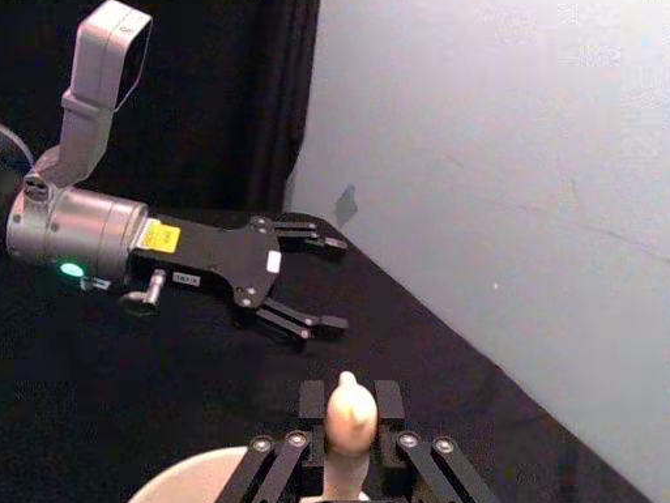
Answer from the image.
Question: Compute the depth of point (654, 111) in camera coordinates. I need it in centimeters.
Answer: 40.3

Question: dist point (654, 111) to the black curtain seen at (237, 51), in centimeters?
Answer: 70.1

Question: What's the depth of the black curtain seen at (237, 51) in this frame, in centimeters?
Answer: 90.1

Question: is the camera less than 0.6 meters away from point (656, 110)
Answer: Yes.

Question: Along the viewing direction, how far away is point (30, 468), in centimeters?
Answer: 32.2

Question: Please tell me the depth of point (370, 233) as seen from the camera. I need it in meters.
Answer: 0.773

